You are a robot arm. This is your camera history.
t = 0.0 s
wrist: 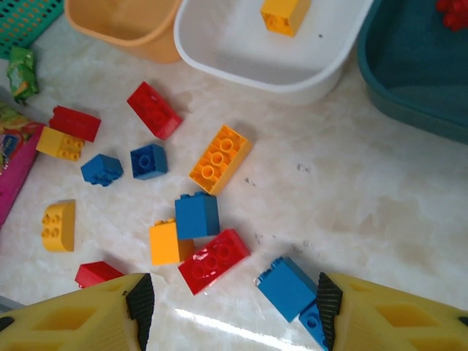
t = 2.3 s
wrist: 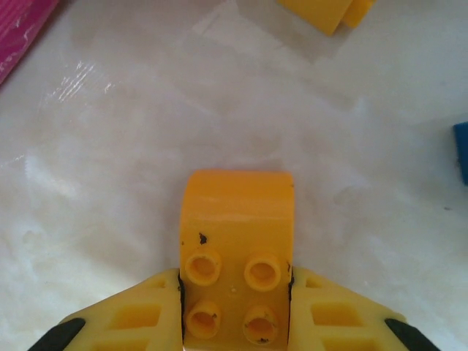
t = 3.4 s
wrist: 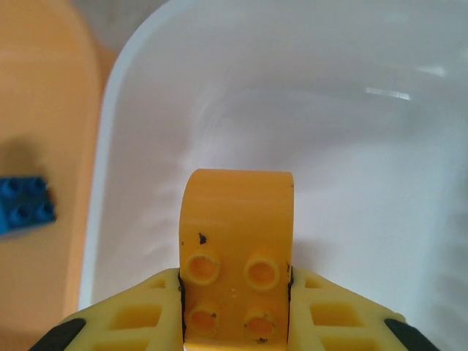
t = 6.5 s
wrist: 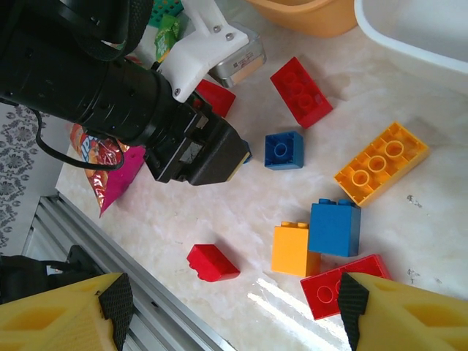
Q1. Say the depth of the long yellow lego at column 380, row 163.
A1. 223 mm.

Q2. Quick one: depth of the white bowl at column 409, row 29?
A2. 239 mm.

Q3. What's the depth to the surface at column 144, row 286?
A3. 399 mm.

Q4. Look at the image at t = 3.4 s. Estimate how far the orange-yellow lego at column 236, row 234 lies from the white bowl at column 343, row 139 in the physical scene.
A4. 96 mm.

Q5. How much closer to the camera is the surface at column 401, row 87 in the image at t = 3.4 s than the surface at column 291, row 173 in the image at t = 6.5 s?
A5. 158 mm.

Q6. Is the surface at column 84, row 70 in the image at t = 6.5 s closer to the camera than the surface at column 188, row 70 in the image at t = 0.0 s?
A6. Yes.

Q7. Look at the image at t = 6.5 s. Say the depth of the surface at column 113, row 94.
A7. 181 mm.

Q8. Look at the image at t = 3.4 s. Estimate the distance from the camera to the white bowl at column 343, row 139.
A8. 146 mm.

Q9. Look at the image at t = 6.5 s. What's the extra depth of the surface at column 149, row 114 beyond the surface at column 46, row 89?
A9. 44 mm.

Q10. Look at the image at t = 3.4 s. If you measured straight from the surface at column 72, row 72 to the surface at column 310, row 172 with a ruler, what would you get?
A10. 154 mm.

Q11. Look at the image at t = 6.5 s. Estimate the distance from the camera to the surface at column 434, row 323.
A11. 70 mm.

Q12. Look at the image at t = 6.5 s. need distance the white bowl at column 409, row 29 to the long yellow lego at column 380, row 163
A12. 119 mm.

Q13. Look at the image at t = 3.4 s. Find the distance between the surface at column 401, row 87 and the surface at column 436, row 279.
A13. 94 mm.

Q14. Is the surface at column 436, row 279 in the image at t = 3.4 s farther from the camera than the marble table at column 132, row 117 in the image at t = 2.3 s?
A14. Yes.

